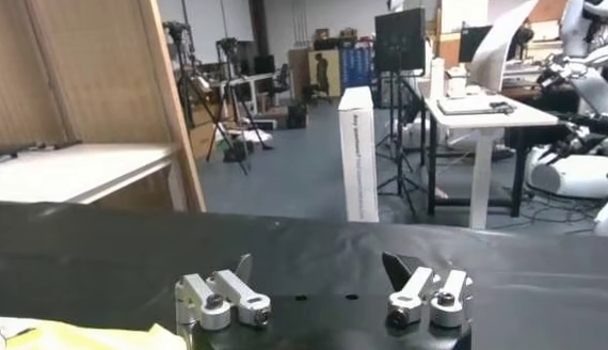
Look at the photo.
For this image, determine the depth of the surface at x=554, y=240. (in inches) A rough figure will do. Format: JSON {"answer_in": 19}
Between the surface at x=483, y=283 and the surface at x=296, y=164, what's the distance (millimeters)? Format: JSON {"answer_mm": 3252}
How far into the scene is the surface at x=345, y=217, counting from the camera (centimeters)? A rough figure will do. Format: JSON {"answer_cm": 246}
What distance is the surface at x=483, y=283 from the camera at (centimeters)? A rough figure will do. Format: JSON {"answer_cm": 42}
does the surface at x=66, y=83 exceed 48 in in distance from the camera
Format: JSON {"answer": true}
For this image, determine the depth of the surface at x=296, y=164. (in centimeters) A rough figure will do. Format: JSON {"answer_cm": 365}
